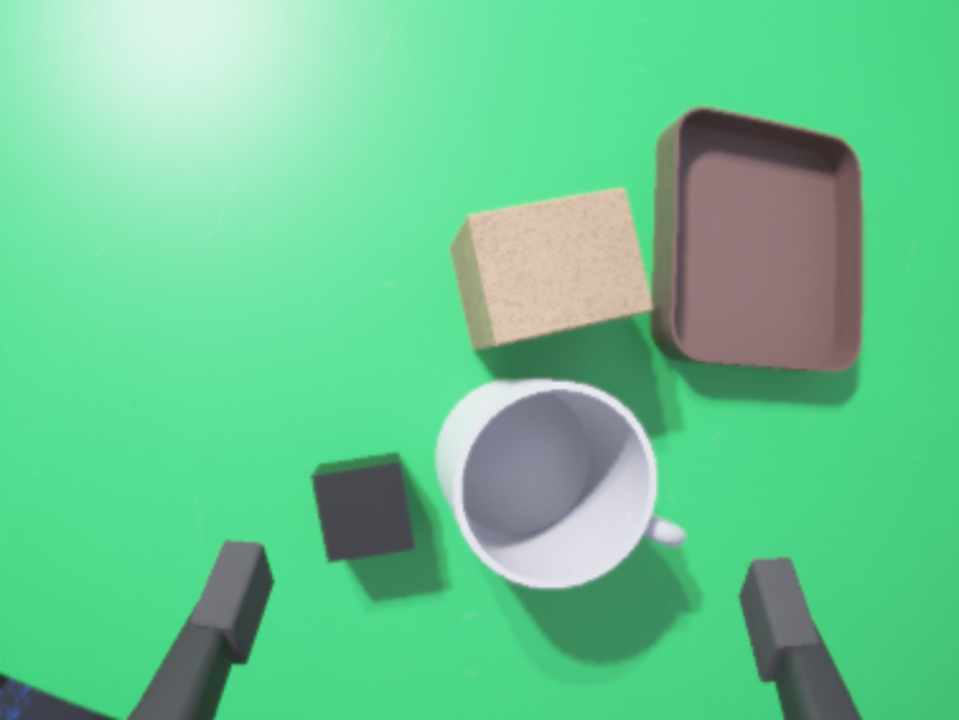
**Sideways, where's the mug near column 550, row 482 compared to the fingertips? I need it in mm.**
19 mm right

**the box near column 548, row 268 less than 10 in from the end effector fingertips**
yes

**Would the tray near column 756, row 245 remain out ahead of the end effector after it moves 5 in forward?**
yes

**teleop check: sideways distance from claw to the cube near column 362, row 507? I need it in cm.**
6.9 cm left

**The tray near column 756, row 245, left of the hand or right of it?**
right

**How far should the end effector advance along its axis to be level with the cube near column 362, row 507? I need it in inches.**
6.1 in

